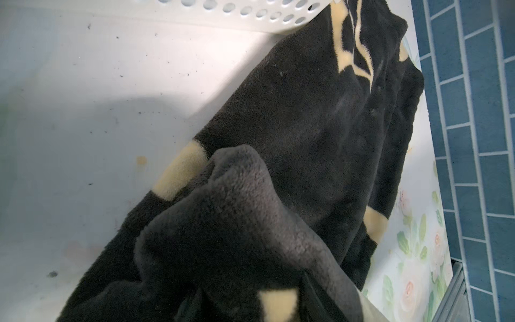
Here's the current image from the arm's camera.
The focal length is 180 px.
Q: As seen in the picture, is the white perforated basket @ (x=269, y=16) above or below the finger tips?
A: above
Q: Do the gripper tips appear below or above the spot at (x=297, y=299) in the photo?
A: above
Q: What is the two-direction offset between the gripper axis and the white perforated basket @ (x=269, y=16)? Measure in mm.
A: 11 mm right, then 121 mm up
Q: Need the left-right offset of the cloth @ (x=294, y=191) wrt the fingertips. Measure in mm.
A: 34 mm right
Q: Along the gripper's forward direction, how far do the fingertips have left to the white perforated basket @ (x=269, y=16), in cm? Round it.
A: 10 cm
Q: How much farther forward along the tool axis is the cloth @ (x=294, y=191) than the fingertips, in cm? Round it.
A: 6 cm
